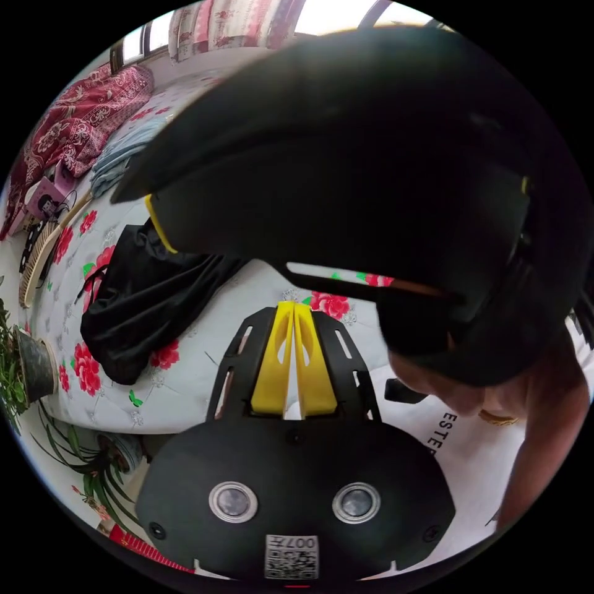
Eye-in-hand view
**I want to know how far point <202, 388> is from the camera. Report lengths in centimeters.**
24.0 cm

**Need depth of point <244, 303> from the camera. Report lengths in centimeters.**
28.4 cm

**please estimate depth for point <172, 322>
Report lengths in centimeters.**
22.5 cm

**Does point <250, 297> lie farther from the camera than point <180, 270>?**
yep

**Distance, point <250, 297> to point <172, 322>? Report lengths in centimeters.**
13.4 cm

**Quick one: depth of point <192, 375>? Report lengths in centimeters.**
24.2 cm

